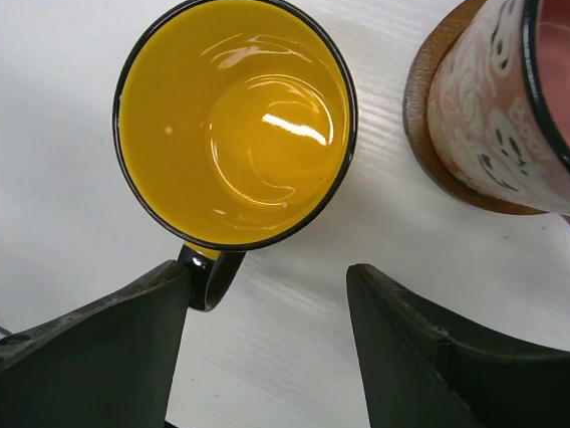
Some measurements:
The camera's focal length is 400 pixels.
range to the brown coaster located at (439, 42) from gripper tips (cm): 13.8
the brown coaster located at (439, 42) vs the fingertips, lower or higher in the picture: higher
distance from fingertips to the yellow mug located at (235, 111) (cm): 6.8
